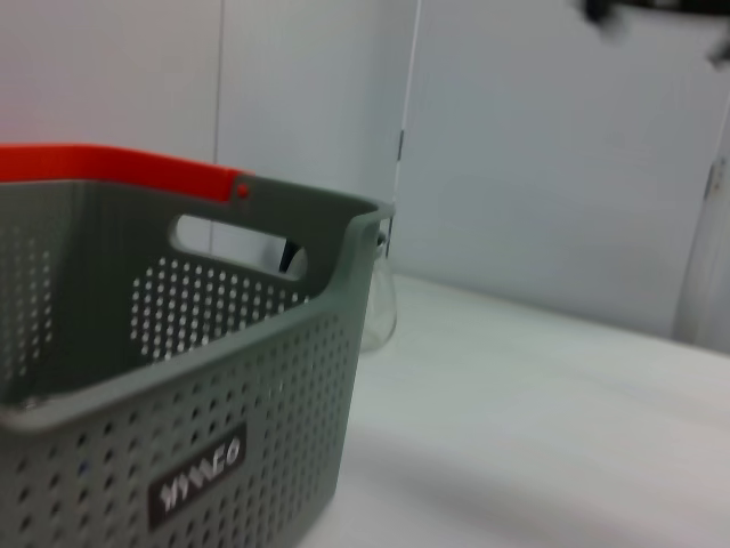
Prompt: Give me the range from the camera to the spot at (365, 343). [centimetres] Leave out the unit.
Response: 69.8

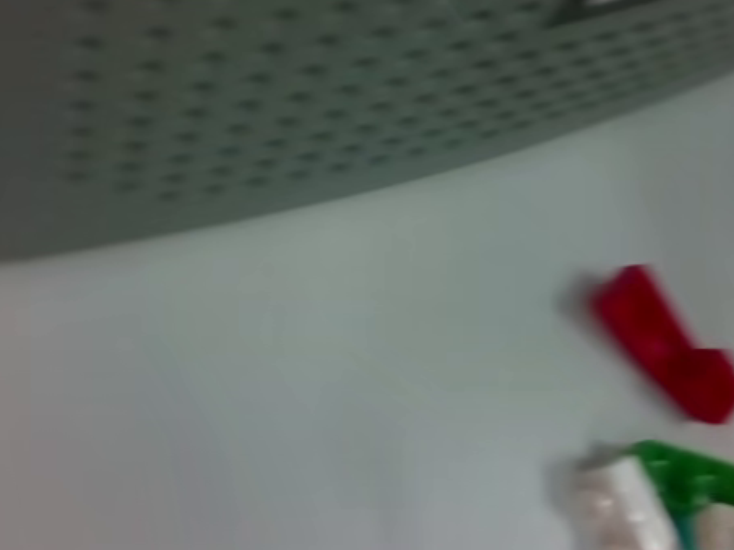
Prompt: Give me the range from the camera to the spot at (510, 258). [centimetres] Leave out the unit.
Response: 28.7

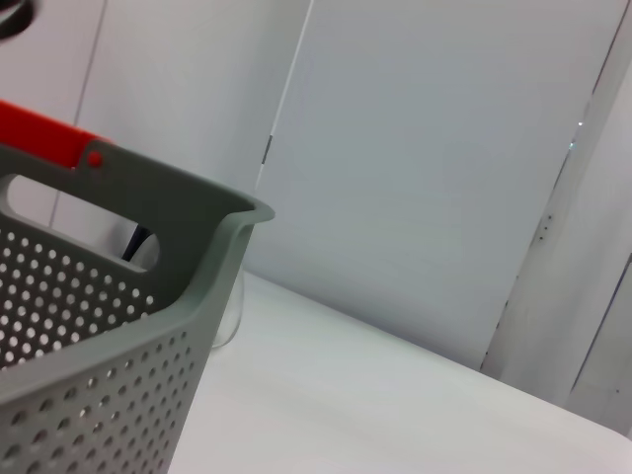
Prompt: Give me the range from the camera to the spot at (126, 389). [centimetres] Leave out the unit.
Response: 21.7

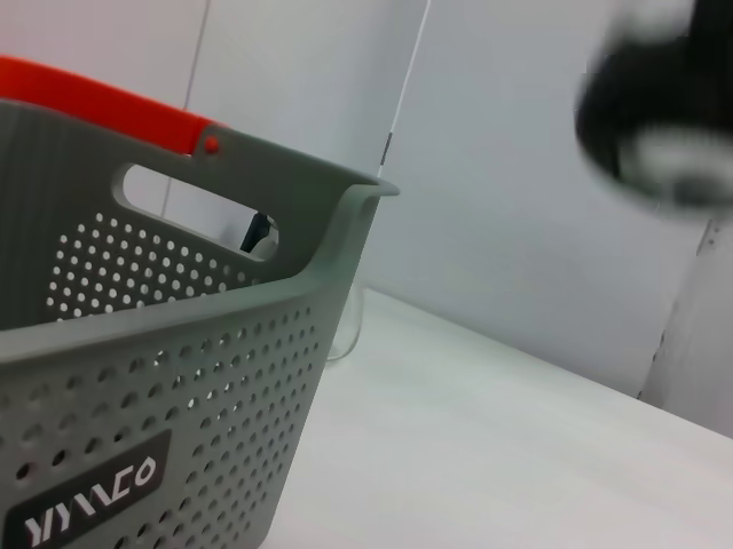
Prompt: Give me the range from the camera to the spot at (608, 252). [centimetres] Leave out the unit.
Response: 81.3

